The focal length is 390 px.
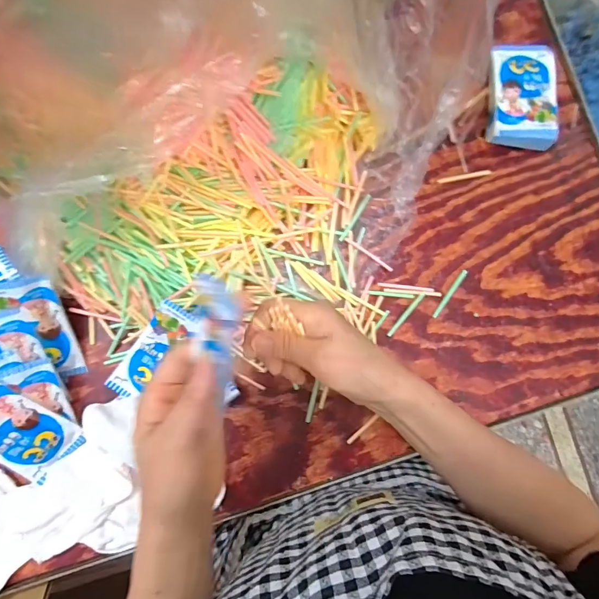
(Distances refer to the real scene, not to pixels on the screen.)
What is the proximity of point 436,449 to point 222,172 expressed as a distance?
32.5 cm

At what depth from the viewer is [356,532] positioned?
23.9cm

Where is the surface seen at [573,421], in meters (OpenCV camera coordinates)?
(0.738, 0.327, 1.000)

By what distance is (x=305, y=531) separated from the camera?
28.1 cm

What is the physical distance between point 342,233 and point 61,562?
1.411ft

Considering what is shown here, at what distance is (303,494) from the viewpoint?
0.38 metres

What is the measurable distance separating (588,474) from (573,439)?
10.3cm

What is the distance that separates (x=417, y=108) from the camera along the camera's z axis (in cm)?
39.4

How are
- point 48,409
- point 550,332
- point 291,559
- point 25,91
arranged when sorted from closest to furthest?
point 291,559 → point 25,91 → point 48,409 → point 550,332

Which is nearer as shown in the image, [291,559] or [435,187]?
[291,559]

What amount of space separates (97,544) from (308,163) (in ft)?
1.43

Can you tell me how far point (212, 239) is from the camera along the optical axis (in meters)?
0.40

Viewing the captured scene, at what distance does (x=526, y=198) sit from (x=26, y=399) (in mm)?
555

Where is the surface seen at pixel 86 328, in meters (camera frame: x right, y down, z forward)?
(-0.219, 0.031, 0.409)

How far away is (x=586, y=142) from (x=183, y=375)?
50.1cm

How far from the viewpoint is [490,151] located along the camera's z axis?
1.478ft

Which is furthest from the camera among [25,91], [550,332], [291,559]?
[550,332]

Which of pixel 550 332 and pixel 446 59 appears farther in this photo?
pixel 550 332

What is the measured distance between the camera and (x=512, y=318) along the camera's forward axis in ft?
1.37

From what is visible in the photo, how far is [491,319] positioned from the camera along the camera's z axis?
41.4cm

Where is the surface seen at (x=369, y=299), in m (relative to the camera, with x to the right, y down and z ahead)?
(0.077, 0.001, 0.418)

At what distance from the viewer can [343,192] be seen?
42.9 cm

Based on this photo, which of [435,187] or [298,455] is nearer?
[298,455]
